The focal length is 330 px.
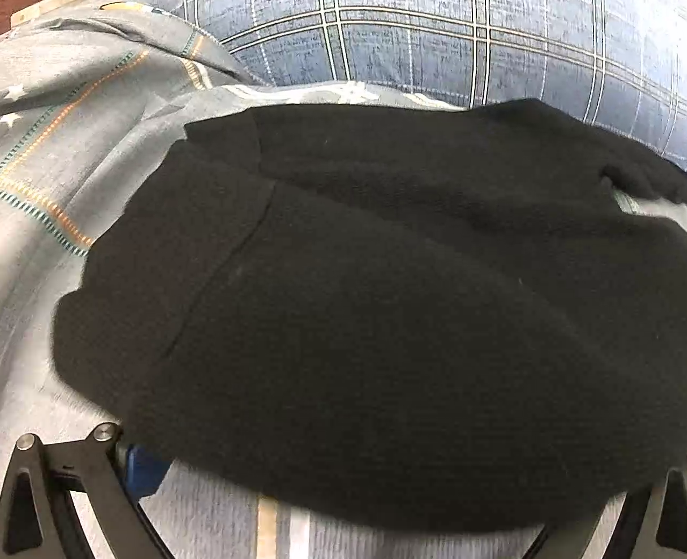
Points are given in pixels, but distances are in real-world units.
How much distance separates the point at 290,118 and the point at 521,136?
15.7 cm

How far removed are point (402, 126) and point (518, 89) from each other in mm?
221

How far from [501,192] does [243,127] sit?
0.166 metres

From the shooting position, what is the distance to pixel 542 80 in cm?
27.7

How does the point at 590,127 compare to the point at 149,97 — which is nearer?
the point at 590,127

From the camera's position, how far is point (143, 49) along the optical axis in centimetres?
19.7

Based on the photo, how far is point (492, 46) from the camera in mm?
261

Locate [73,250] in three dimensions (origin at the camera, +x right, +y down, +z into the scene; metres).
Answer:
(-0.166, -0.015, 0.153)

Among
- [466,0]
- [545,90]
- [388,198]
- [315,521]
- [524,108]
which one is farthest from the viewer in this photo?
[545,90]

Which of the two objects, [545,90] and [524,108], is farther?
[545,90]

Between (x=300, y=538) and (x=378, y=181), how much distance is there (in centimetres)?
15.8

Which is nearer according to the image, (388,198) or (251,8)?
(388,198)

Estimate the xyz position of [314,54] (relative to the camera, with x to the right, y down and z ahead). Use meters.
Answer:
(-0.032, -0.239, 0.295)

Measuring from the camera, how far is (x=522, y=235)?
0.144m

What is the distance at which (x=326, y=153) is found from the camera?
182 millimetres

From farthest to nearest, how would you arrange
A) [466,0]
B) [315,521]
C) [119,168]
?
[466,0]
[119,168]
[315,521]

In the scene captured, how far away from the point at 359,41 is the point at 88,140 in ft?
0.890

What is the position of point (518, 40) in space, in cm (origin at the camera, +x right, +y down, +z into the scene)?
(18.8, -25.4, 25.0)

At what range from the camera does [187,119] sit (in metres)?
0.235

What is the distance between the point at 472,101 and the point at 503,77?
0.050 meters

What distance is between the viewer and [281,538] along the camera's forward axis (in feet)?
0.271

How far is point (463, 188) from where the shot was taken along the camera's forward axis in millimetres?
153

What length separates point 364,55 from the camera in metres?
0.291
